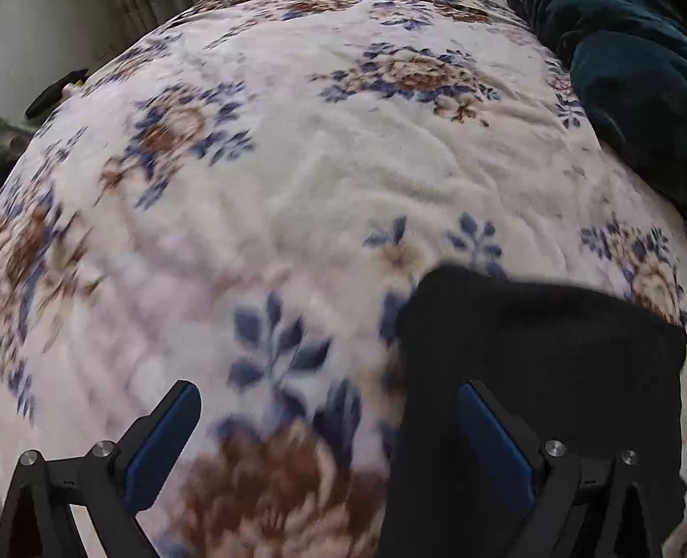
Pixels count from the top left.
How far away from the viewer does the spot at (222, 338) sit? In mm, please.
174 mm

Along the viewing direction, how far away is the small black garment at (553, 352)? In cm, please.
16.1 cm

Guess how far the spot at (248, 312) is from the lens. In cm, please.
18.2 cm

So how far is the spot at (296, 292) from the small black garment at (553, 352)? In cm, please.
17.0 cm

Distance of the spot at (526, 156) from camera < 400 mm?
Yes

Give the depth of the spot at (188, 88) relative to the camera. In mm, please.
297 mm

